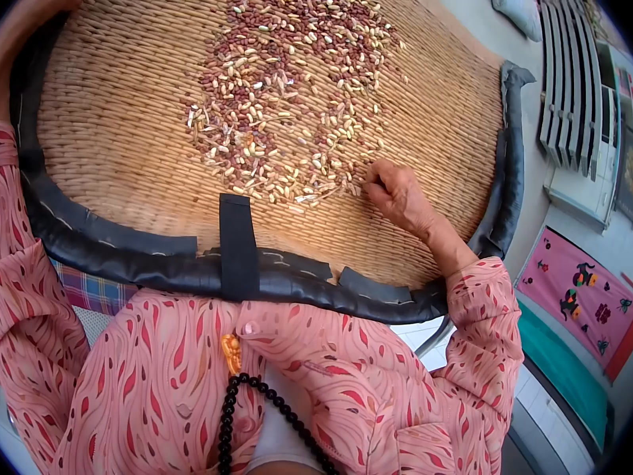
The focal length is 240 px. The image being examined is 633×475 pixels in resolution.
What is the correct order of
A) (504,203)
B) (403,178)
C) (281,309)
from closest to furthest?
1. (281,309)
2. (403,178)
3. (504,203)

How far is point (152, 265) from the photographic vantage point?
6.18 inches

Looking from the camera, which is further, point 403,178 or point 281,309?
point 403,178

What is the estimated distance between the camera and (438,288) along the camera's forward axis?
0.327 metres

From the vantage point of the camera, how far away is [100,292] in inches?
14.66

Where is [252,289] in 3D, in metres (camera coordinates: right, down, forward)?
(-0.053, 0.043, 0.194)

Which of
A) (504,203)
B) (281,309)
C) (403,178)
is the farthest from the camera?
(504,203)

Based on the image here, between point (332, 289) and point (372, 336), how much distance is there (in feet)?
0.204

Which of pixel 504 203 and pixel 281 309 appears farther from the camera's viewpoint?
pixel 504 203

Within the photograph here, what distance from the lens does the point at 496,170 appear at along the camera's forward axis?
32.6 cm

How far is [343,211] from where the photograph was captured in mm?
368

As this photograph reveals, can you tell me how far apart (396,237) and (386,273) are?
64 mm

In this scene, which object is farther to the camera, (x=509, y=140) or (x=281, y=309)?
(x=509, y=140)

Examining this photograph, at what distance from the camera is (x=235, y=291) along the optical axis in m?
0.188

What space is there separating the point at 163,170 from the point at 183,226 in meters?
0.078

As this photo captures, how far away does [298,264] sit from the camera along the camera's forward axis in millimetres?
246

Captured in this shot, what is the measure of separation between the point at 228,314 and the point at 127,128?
236mm

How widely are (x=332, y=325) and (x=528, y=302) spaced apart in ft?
8.569

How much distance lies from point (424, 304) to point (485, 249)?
141 mm

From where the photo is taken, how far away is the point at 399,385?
0.145 metres

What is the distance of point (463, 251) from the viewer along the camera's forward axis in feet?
0.878

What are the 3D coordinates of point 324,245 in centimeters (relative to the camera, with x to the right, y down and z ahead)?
(1.1, 1.2, 36.3)

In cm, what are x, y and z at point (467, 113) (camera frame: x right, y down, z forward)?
(27.8, -22.2, 33.8)
